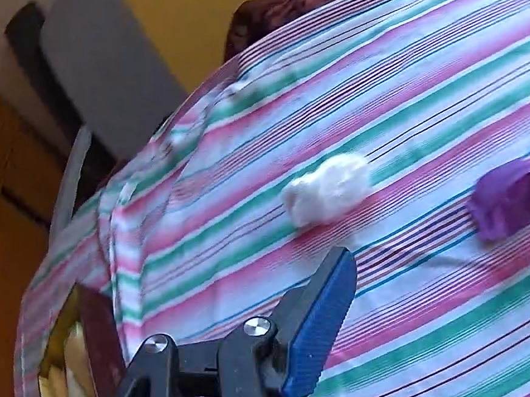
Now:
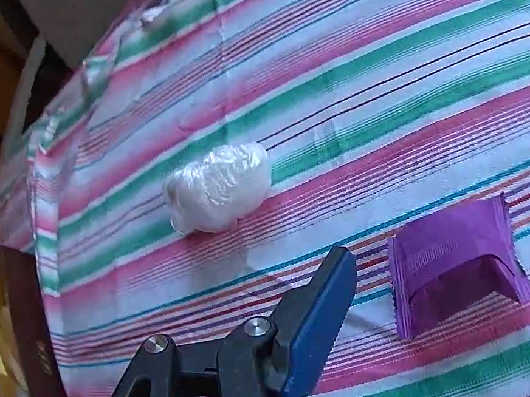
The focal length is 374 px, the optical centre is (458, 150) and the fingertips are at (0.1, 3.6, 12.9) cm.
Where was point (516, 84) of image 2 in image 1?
out of view
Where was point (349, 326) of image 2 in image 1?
[442, 268]
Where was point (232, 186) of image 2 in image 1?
[345, 181]
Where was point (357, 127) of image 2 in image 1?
[431, 139]
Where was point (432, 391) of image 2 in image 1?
[510, 298]
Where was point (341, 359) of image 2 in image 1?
[436, 293]
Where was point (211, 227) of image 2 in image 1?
[324, 218]
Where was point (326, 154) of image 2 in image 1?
[409, 161]
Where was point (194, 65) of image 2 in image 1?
[285, 122]
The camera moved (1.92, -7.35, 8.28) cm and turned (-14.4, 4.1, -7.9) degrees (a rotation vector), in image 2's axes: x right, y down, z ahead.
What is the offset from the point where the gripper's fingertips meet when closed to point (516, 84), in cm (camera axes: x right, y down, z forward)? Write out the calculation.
Match in image 1: out of view, so can't triangulate
Depth by eye ≈ 20.0 cm
Right of the camera = (x - centre x) * depth / focal length = (516 - 458) * 20.0 / 374 = 3.1 cm
Down from the camera = (y - centre y) * depth / focal length = (84 - 150) * 20.0 / 374 = -3.5 cm
From the fingertips = (right, down, depth) - fingertips = (3.1, -3.5, 20.0) - (0.1, 3.6, 12.9) = (3.0, -7.1, 7.1) cm
Would closing now pinch that exact spot? no
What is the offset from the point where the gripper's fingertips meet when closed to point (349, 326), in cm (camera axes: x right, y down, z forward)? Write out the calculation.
Match in image 1: (442, 268)
Lens distortion: too large to triangulate
Depth by eye ≈ 16.2 cm
Right of the camera ≈ -5.3 cm
Down from the camera ≈ 8.6 cm
From the fingertips = (right, down, depth) - fingertips = (-5.3, 8.6, 16.2) - (0.1, 3.6, 12.9) = (-5.4, 5.0, 3.3) cm
Would closing now pinch that exact spot? no
